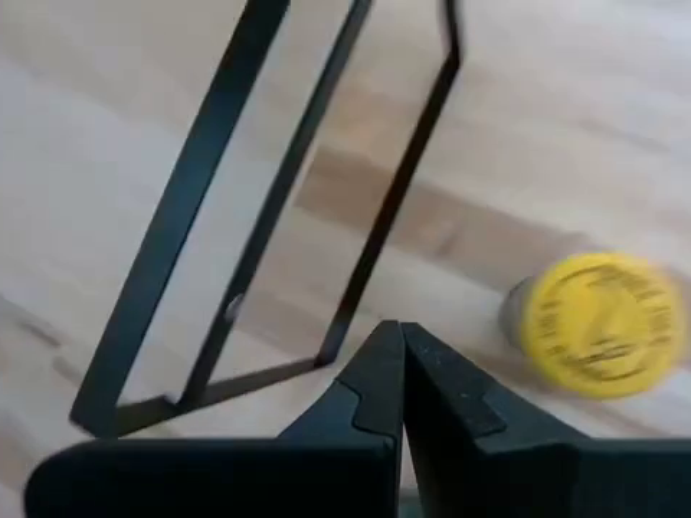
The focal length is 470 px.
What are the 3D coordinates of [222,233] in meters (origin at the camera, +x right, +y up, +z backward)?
(-0.081, 0.017, -0.310)

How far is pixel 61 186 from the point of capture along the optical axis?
0.351 metres

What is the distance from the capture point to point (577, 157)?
0.257 m

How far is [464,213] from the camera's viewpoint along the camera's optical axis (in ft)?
0.888

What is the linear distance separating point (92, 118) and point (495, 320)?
318 mm

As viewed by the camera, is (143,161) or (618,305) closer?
(618,305)

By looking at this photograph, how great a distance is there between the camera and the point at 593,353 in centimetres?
14.7

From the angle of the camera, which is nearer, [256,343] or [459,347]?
[459,347]

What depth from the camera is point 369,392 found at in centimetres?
7.0

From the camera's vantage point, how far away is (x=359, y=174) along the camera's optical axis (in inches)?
11.43

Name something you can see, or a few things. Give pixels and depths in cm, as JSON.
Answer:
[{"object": "thin black leg", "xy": [385, 216], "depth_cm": 28.3}, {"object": "yellow-lidded jar", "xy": [596, 324], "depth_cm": 14.8}]

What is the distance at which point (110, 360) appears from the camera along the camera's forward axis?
0.379ft

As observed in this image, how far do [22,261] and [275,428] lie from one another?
23.4 centimetres

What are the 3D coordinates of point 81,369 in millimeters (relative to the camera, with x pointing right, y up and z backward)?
(-186, -78, -331)

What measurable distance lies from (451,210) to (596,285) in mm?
130

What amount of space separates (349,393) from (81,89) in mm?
378

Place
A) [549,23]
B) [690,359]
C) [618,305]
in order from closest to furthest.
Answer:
[618,305] < [690,359] < [549,23]

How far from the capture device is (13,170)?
0.365 m
